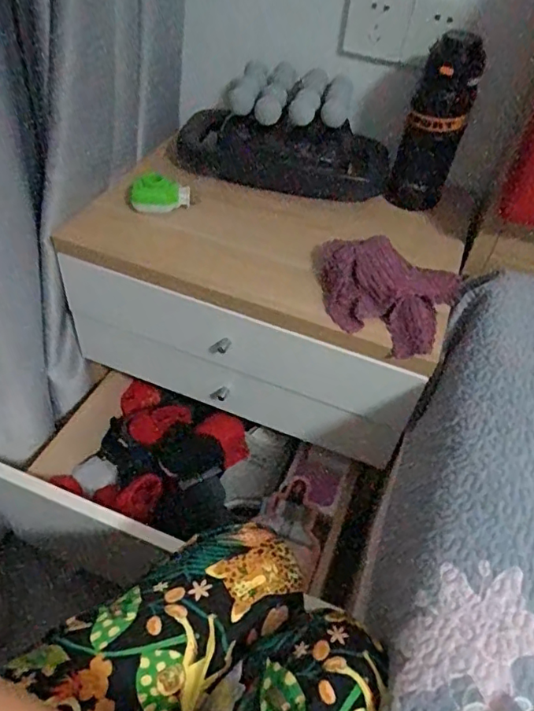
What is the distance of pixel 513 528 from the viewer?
0.397 meters

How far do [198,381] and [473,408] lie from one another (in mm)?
318

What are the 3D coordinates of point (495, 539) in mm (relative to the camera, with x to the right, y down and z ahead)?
(166, 134, 396)

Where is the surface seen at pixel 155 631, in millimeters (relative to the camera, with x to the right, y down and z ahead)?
(-84, 207, 408)

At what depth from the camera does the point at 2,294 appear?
20.50 inches

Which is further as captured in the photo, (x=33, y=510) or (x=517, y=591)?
(x=33, y=510)

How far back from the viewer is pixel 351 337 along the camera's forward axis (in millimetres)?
544

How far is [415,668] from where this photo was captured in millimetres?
358

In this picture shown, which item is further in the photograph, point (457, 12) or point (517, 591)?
point (457, 12)

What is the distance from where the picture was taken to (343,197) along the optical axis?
0.629 m

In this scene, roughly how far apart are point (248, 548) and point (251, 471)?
27.2 cm

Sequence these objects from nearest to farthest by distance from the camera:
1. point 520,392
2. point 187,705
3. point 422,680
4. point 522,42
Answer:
point 422,680 → point 187,705 → point 520,392 → point 522,42

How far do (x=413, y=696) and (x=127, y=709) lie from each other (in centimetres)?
20.0

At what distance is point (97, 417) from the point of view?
720 millimetres

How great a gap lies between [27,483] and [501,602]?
1.609ft

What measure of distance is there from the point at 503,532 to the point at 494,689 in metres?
0.103

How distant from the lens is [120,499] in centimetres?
65.4

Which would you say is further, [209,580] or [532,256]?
[532,256]

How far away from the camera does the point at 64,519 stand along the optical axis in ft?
2.084

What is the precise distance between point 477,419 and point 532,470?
59 mm

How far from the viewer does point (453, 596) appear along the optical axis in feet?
1.247

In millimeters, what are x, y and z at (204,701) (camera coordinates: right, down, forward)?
(-47, 259, 407)

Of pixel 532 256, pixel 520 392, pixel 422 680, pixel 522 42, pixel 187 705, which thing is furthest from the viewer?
pixel 532 256
